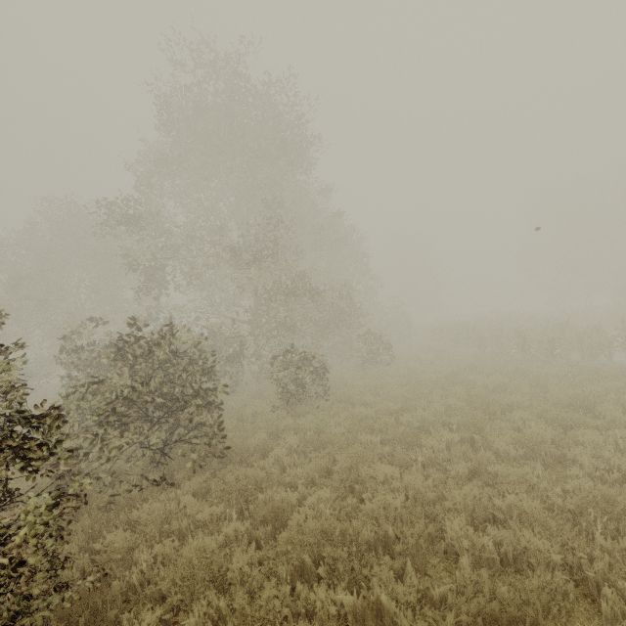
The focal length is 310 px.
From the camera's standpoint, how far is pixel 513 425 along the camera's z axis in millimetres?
7582

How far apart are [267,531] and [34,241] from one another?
2859 cm

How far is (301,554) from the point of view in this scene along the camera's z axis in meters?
4.06

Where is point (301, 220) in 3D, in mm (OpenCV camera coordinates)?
(-729, -5994, 20297)

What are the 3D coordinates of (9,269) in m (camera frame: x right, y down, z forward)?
(-22.36, -3.20, 23.05)

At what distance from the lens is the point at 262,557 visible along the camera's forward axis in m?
4.27

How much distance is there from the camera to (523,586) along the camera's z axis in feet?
10.3

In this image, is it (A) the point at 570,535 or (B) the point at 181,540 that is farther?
(B) the point at 181,540

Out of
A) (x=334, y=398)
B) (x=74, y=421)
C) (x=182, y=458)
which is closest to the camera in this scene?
(x=74, y=421)

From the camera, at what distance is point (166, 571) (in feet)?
13.6

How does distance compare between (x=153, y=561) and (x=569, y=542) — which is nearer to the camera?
(x=569, y=542)

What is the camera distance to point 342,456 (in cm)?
658

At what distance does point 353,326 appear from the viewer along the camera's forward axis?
18859 mm

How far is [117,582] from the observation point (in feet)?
13.7

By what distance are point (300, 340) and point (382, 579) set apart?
18.9m

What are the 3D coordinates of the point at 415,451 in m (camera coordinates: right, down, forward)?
(2.28, 3.09, 6.99)

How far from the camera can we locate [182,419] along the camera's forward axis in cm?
696

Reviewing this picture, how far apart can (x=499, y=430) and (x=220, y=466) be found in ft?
21.5

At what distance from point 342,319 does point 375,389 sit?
650 centimetres

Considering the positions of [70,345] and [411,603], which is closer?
[411,603]

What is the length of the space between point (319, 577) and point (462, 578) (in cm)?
177

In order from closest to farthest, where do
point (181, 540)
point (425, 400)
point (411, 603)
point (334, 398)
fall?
point (411, 603) < point (181, 540) < point (425, 400) < point (334, 398)
